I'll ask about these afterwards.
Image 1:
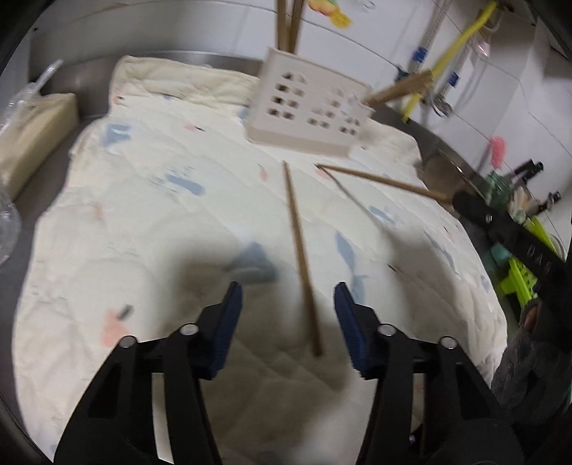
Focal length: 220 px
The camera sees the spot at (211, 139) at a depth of 27.7cm.
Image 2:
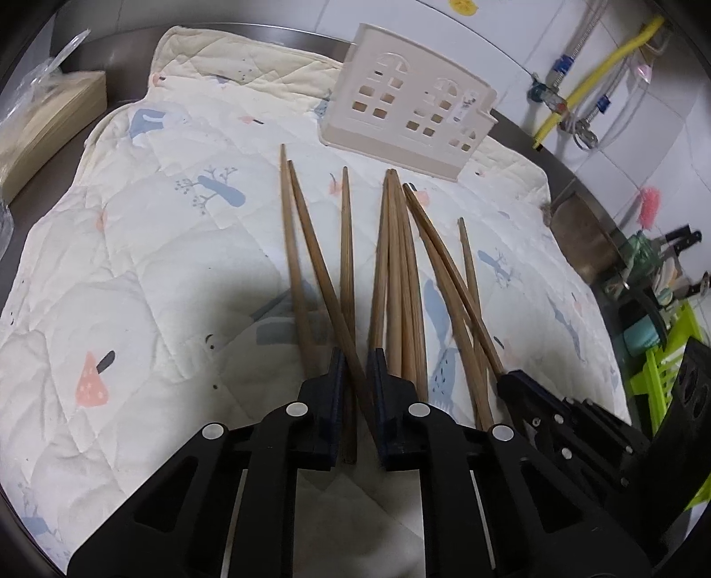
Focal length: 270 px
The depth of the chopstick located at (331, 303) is 15.3cm.
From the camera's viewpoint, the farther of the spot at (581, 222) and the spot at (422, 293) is the spot at (581, 222).
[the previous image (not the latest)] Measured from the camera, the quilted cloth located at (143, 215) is 16.5cm away.
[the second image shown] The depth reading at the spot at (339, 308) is 15.3cm.
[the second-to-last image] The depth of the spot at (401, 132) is 49.8cm.
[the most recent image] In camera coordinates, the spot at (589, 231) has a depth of 32.2cm.
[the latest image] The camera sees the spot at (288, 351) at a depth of 13.0cm.
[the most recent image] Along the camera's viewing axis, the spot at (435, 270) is 20.6cm out.
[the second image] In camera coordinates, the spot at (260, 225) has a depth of 17.0cm.
